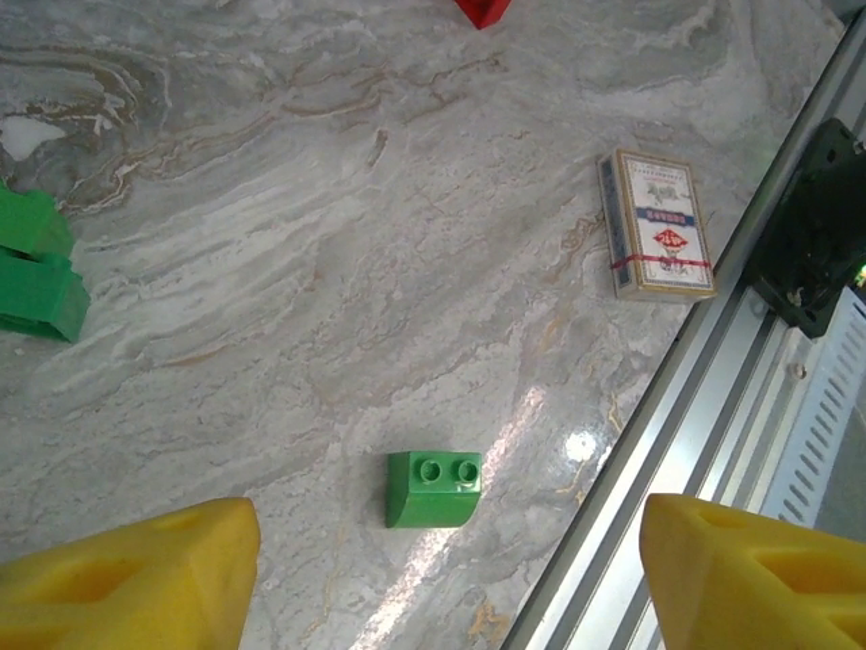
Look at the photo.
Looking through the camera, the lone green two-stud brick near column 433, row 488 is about 208 mm away.
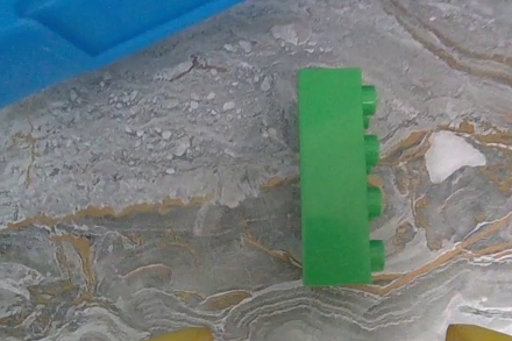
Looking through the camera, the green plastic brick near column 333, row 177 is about 131 mm away.
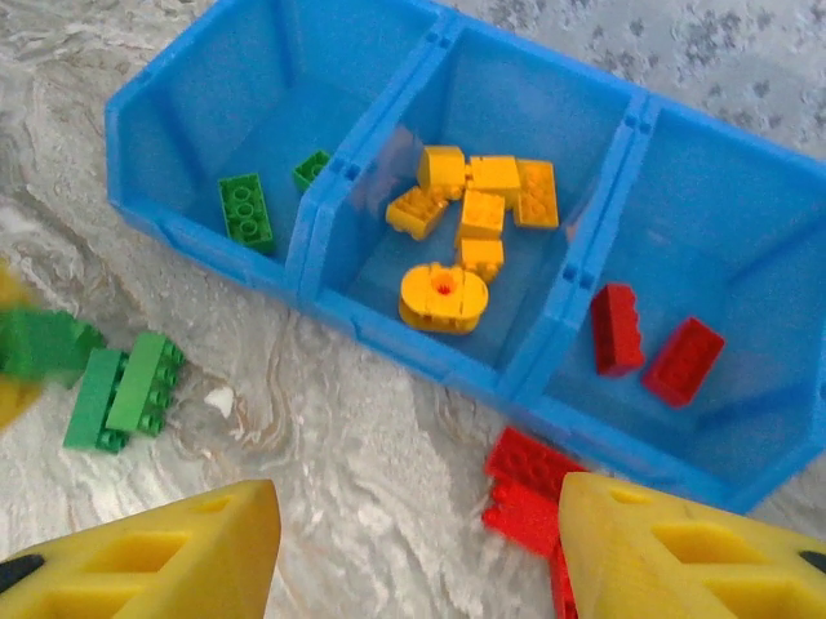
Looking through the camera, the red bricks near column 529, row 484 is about 327 mm away.
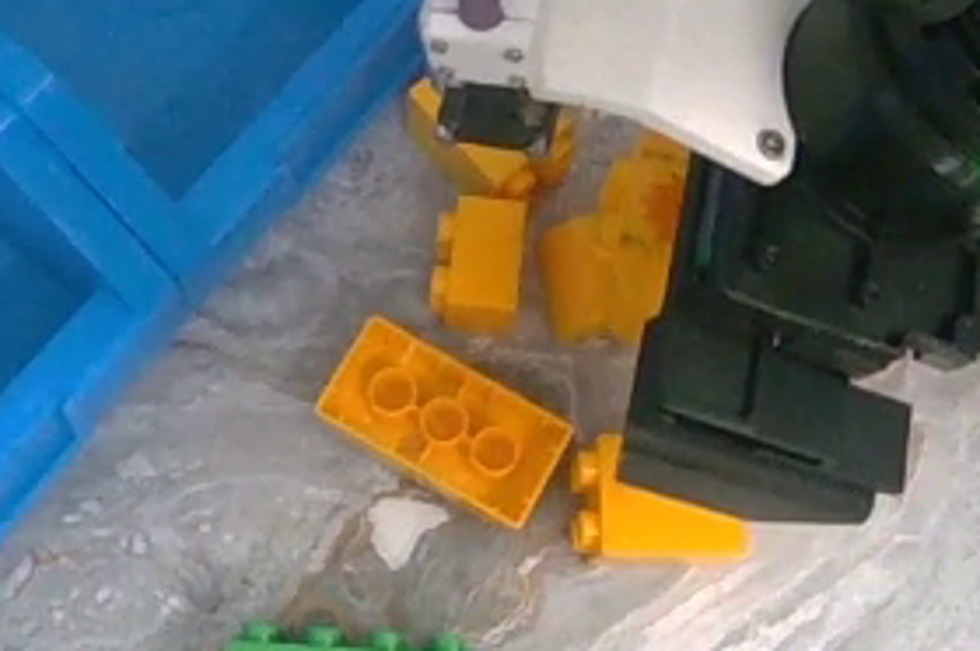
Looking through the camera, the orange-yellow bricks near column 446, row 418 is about 376 mm away.
